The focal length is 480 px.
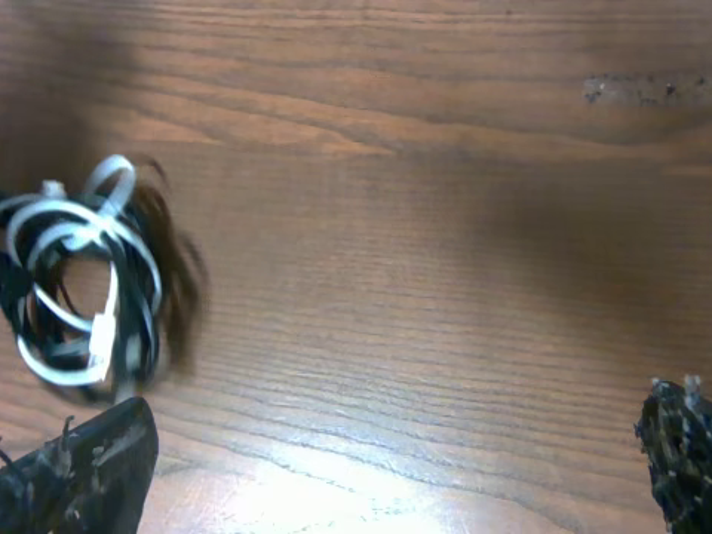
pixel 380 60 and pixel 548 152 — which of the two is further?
pixel 380 60

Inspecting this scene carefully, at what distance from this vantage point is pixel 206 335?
269 millimetres

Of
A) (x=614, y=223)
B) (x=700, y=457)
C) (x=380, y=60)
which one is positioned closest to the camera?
(x=700, y=457)

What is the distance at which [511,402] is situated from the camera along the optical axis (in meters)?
0.23

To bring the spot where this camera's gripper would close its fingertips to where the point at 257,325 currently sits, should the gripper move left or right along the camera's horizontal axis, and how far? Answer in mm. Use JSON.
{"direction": "left", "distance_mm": 59}

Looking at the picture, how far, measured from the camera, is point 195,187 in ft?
0.94

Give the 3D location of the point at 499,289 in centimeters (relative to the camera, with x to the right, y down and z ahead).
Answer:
(7.3, 1.2, 23.9)

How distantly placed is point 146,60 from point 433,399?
26.9 cm

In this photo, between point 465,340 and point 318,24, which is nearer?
point 465,340

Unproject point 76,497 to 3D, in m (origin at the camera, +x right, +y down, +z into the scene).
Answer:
(-0.043, 0.036, 0.077)

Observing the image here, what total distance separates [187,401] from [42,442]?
0.09m

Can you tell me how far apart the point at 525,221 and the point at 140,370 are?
8.81 inches

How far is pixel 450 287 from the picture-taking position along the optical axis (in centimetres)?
24.5

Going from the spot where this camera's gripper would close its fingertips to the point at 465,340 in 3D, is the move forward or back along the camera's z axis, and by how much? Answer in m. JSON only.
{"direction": "forward", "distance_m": 0.144}

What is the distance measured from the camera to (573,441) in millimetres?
220

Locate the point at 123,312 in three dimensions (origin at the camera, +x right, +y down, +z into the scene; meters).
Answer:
(-0.127, 0.025, 0.273)

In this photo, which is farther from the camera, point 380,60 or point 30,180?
point 30,180

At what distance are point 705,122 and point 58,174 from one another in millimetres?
369

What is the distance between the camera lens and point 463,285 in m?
0.24

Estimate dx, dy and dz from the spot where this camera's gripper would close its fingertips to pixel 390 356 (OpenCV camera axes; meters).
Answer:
(0.012, 0.011, 0.151)

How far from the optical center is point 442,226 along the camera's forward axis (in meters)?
0.25

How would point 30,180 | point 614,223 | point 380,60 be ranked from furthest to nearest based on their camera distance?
point 30,180, point 380,60, point 614,223

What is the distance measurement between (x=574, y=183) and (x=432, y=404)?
13.4cm

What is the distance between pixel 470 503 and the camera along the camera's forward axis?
0.23 m

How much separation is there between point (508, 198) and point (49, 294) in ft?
0.88

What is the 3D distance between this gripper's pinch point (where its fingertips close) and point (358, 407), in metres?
0.15

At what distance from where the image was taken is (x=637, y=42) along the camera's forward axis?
9.60 inches
